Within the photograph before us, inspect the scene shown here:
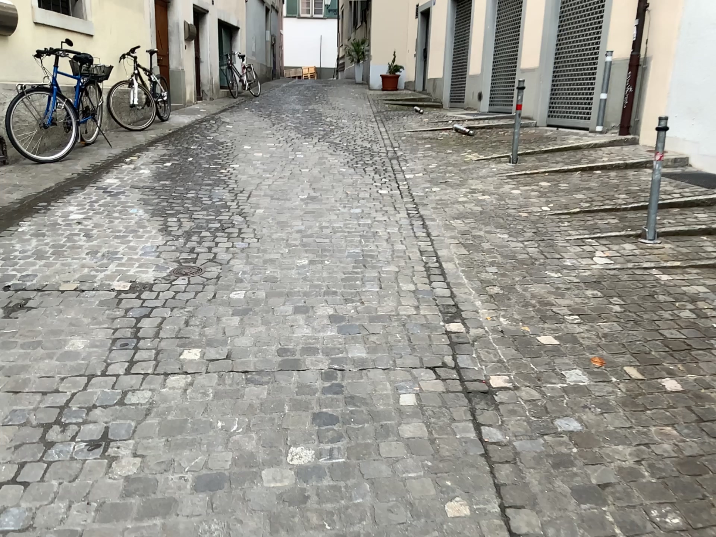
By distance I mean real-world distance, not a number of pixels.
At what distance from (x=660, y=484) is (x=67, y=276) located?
3.02 meters

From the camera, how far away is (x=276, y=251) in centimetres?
380

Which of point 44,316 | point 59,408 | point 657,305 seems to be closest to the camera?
point 59,408

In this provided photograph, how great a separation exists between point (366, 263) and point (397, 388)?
4.53ft

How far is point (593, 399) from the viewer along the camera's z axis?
2348mm

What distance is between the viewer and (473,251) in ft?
12.9

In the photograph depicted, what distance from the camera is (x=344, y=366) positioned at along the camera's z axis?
8.33 ft

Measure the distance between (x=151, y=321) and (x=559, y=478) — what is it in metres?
1.94

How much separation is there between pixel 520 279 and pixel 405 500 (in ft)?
6.51

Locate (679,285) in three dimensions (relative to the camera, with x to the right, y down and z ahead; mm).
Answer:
(1917, 97, 3480)

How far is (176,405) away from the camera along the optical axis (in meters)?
2.25

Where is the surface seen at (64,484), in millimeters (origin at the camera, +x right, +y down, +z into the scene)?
(-900, 673, 1860)

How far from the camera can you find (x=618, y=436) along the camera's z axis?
2.13 m

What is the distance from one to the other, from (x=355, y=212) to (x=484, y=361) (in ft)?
7.54

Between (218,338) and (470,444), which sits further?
(218,338)

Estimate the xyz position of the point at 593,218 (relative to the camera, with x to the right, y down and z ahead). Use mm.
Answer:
(1922, -404, 4746)

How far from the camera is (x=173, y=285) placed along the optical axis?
327cm

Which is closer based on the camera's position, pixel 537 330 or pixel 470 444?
pixel 470 444

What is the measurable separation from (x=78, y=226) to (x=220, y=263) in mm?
1253

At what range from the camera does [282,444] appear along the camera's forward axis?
2.06 meters

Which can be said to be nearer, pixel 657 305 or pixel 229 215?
pixel 657 305

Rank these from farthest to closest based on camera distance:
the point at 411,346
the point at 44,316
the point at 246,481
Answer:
the point at 44,316 > the point at 411,346 > the point at 246,481

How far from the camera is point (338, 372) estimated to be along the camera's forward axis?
2.50m
